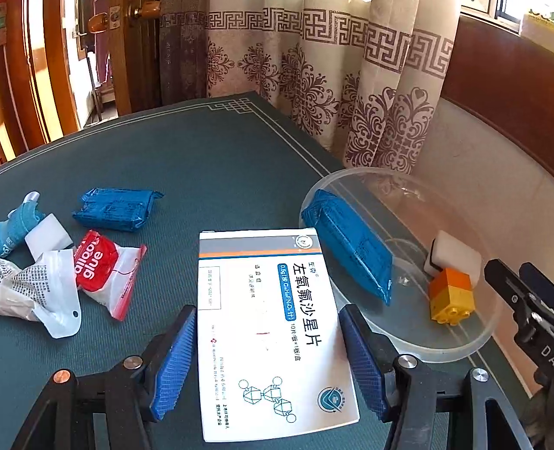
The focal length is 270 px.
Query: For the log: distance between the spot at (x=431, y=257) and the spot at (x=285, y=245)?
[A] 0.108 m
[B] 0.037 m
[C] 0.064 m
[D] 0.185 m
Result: D
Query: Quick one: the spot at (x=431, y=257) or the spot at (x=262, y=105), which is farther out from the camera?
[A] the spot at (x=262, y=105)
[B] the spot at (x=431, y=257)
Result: A
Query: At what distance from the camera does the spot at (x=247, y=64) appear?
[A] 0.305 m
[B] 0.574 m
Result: B
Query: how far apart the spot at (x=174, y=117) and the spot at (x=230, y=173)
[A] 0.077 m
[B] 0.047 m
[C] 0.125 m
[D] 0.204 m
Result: D
